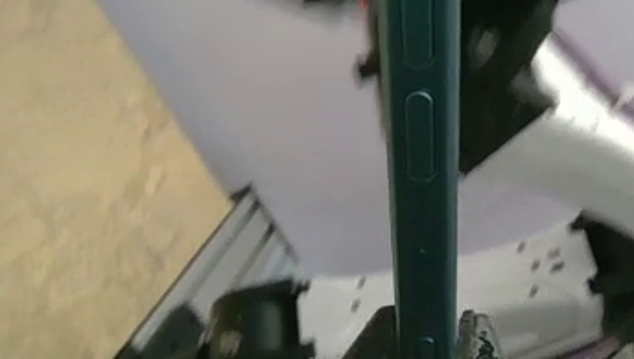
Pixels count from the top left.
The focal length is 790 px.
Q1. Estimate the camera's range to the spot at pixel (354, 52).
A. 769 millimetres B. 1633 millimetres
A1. A

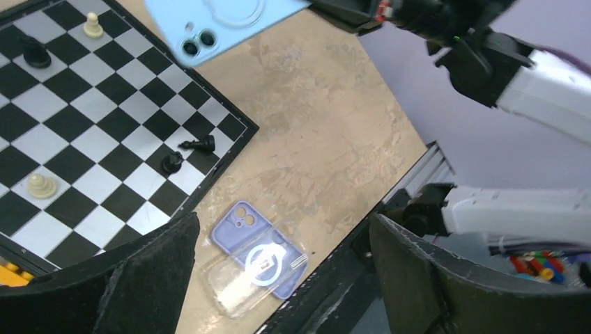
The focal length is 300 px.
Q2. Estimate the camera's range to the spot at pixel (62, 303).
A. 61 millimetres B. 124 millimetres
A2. A

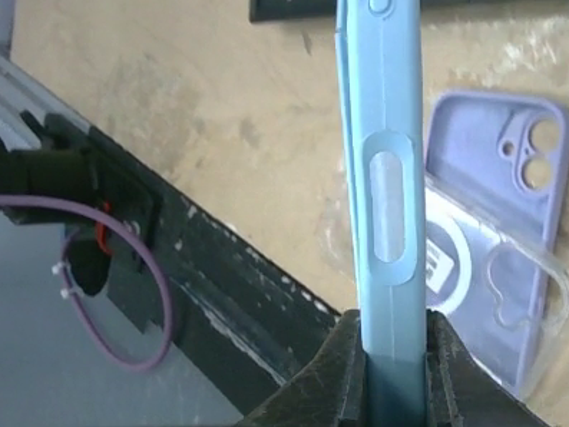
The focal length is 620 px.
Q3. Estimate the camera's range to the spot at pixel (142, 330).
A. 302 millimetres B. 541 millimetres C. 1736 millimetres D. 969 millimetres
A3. B

